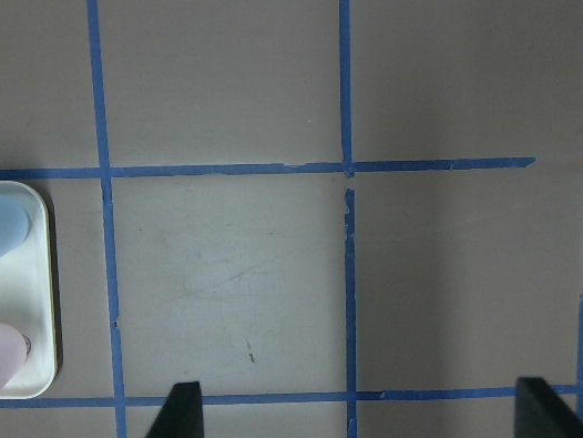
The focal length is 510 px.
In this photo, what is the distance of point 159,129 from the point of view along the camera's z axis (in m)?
0.504

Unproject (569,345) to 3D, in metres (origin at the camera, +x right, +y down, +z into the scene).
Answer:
(0.288, 0.131, 0.523)

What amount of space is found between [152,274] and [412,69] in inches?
12.89

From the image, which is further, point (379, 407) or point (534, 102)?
point (379, 407)

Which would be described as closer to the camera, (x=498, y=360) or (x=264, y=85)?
(x=264, y=85)

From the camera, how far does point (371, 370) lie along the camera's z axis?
1.747ft

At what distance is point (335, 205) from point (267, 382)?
196 millimetres

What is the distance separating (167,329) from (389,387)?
0.236m

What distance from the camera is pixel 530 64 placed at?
1.588 ft

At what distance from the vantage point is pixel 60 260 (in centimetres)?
52.6

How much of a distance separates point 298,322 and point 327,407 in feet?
0.318

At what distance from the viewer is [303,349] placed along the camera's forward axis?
53.2 centimetres

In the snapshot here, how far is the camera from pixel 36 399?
548 mm

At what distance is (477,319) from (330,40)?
316 millimetres

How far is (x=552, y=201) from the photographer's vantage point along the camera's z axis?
502 millimetres

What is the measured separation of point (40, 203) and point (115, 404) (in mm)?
219

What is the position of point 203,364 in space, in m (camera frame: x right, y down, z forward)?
(-0.090, 0.149, 0.537)

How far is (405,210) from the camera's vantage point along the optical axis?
1.666 feet

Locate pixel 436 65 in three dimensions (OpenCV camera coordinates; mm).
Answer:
(140, -148, 487)

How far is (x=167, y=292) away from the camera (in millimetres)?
527

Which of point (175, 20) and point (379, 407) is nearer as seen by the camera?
point (175, 20)
